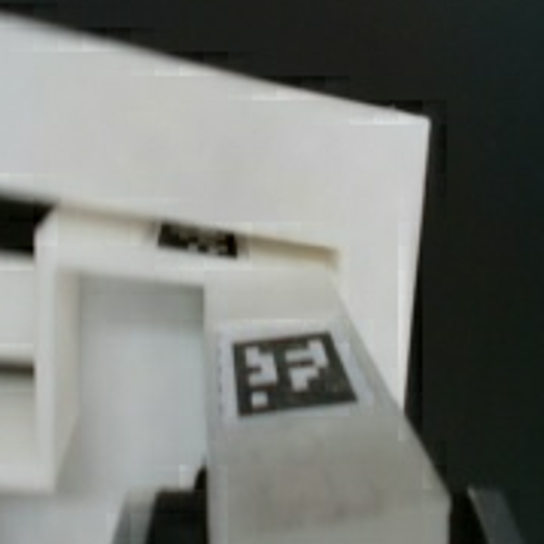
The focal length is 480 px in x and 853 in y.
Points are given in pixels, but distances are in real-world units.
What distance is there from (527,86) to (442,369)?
5.7 centimetres

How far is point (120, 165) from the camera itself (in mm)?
114

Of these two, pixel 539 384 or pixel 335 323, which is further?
pixel 539 384

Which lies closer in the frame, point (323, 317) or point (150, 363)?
point (323, 317)

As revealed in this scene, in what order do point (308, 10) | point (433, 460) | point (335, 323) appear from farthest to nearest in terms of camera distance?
point (433, 460) > point (308, 10) > point (335, 323)

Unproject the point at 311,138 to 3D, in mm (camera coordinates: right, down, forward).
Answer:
(10, -18, 117)

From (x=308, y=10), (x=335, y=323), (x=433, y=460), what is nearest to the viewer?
(x=335, y=323)

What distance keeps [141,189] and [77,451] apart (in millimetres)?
59

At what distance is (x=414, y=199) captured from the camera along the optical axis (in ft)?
0.396

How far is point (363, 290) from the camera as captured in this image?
4.81 inches

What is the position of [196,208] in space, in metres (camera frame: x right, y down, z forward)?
(-0.018, -0.009, 0.117)

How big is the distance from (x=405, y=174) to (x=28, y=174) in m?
0.090

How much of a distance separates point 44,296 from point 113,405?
35 mm

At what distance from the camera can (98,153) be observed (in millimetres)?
113

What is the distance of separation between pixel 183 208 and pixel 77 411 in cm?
5.6

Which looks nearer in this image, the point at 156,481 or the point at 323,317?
the point at 323,317

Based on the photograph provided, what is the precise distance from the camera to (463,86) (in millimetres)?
148

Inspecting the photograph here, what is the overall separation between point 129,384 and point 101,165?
47 mm

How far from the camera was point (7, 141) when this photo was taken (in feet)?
0.366

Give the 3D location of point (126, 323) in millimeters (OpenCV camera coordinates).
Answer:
(-44, 9, 144)

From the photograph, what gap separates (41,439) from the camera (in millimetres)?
122

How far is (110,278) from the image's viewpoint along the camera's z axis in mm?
143

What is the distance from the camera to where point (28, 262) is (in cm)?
12.7
